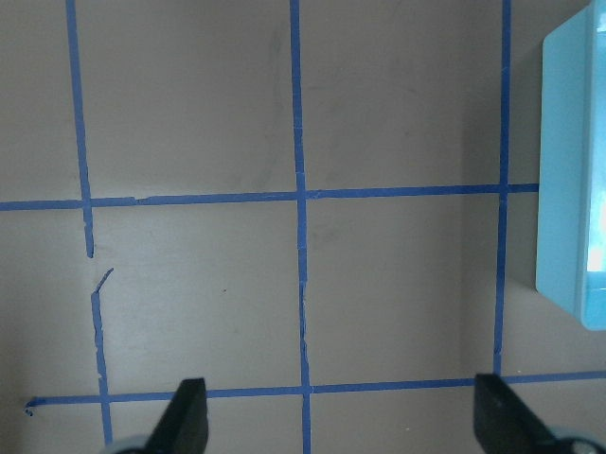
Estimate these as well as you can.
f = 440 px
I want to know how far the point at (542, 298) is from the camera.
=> Around 54.0 cm.
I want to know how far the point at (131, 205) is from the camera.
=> Around 50.8 cm.
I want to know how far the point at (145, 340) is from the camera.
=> Around 53.1 cm.
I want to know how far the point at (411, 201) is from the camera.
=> Around 51.8 cm.
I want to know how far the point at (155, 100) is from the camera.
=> Around 49.3 cm.
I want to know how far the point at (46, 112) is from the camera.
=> Around 49.1 cm.
